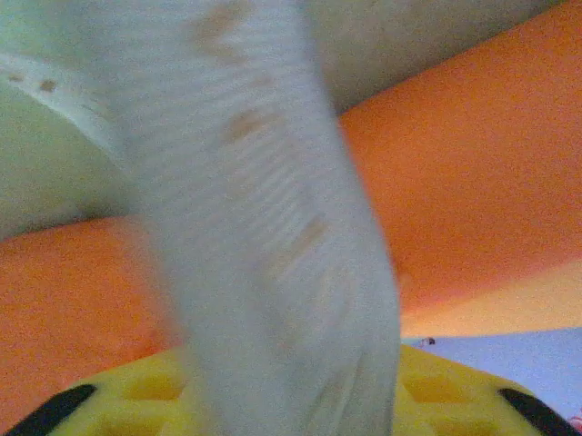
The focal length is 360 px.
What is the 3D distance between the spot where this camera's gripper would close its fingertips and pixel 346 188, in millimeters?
40

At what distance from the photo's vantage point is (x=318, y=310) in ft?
0.25

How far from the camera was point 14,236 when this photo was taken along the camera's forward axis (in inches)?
4.85

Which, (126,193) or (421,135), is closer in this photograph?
(421,135)

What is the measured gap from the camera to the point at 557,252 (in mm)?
91

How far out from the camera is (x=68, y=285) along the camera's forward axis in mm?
109

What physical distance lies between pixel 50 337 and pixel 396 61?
137 mm

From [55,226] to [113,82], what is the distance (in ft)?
0.23

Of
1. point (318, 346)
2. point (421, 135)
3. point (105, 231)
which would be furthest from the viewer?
point (105, 231)

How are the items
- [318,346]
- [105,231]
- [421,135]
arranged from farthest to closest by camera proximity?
1. [105,231]
2. [421,135]
3. [318,346]

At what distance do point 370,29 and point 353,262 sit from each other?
0.07 meters

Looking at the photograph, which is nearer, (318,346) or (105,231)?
(318,346)

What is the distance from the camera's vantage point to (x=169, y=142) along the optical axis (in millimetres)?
79

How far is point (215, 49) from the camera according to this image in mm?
82

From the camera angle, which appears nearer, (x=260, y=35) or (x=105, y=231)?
(x=260, y=35)

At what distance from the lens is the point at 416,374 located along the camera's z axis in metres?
0.07

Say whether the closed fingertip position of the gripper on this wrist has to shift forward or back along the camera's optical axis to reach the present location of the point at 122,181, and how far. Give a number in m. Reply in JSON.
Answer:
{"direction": "forward", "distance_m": 0.024}

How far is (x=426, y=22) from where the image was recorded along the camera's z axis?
107 millimetres

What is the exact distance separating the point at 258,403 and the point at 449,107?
88mm

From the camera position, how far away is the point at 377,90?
4.82 inches

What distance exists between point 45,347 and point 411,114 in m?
0.13

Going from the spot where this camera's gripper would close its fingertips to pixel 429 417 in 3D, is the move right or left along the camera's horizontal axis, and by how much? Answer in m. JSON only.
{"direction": "right", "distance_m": 0.021}

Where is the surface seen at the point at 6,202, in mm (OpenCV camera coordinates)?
(-89, -5, 111)

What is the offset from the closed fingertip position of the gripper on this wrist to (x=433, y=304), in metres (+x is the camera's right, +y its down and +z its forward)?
(0.040, -0.005, 0.007)

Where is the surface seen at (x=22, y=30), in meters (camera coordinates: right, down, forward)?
(-0.059, -0.041, 0.078)

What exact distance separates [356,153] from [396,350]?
2.19 inches

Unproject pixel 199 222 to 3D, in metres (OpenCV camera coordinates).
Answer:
(-0.020, 0.001, 0.077)
